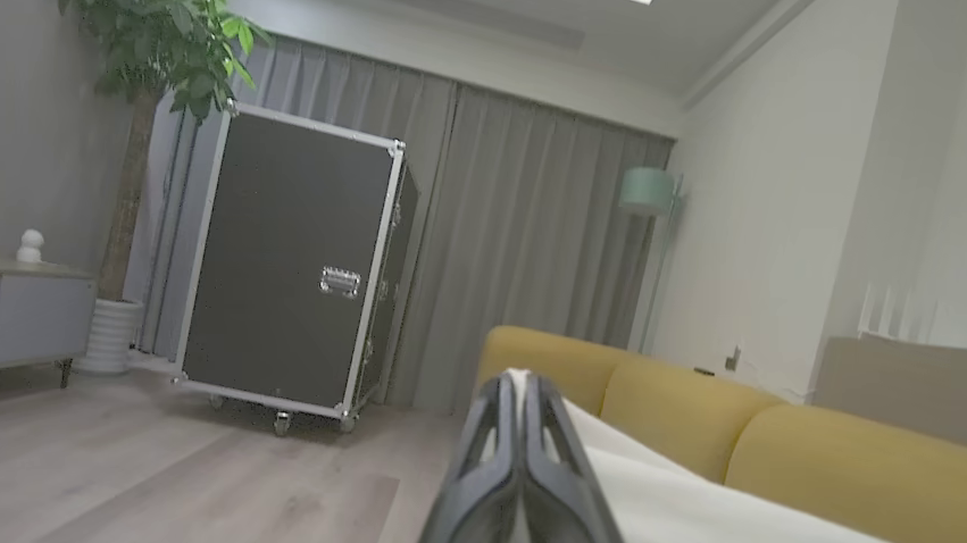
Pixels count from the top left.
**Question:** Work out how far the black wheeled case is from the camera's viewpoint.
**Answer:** 224 centimetres

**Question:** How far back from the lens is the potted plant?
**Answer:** 234 centimetres

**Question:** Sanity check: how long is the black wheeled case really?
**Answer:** 117 centimetres

